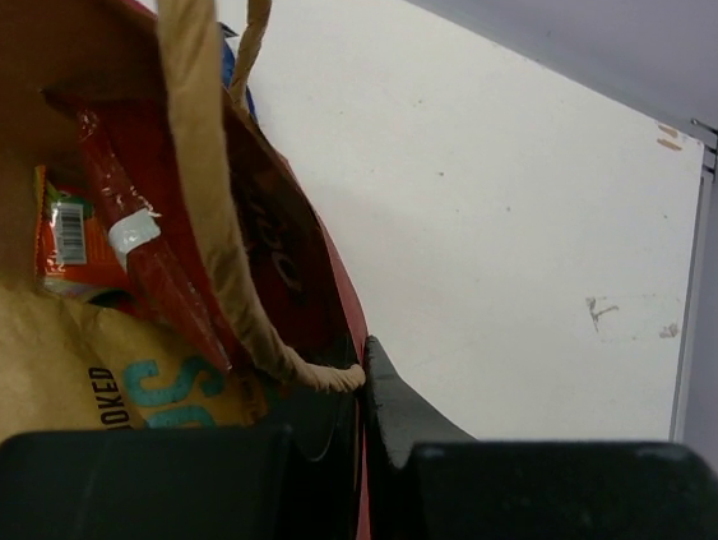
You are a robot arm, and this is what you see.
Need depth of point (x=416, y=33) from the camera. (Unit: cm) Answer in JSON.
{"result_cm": 54}
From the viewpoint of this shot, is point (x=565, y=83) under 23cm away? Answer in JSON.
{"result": false}
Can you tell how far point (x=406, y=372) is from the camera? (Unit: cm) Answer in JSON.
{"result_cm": 43}
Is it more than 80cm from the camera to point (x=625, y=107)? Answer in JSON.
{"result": false}
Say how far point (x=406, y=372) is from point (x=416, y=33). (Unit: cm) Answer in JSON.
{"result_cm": 36}
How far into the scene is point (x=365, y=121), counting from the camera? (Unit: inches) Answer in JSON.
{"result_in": 20}
